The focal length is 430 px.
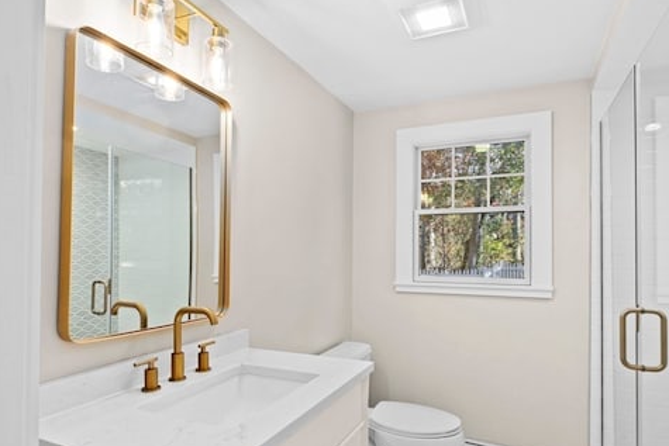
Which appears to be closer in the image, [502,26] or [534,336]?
[502,26]

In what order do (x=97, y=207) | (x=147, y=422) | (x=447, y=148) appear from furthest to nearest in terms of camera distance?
1. (x=447, y=148)
2. (x=97, y=207)
3. (x=147, y=422)

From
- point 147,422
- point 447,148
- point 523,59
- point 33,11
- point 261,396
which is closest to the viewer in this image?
point 33,11

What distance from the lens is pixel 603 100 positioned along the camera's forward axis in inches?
93.0

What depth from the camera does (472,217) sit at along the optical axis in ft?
9.11

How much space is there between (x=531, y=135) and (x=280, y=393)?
6.76ft

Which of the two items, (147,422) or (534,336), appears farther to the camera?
(534,336)

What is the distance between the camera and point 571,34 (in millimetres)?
2041

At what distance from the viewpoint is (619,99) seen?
2.16 meters

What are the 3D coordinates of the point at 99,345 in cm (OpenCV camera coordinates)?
(-68, 35, 122)

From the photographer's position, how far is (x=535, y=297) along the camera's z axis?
248 centimetres

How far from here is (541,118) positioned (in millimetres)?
2539

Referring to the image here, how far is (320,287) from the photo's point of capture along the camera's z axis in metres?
2.52

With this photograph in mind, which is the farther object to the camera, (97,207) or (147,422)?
(97,207)

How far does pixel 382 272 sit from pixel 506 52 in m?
1.46

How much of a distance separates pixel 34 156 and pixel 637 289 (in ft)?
6.72

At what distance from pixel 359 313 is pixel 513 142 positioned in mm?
1459

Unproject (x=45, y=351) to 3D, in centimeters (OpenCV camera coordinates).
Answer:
(-74, 33, 108)

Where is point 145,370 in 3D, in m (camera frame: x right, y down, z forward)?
(-0.56, 0.44, 1.25)

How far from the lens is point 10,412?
47cm

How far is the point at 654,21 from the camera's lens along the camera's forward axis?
5.58ft

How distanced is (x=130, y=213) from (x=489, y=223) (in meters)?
2.12

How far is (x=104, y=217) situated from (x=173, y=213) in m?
0.27
